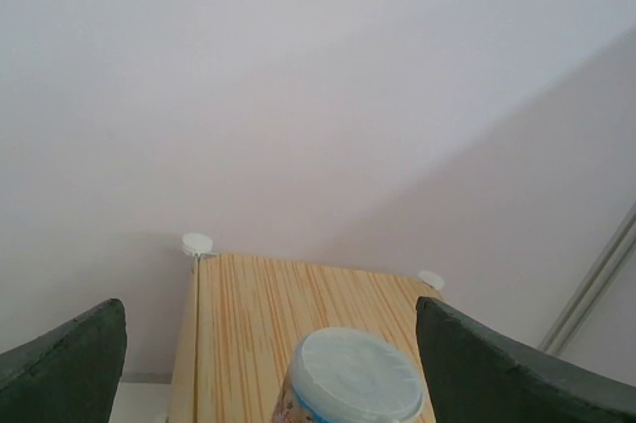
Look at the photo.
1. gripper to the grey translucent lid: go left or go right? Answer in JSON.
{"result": "right"}
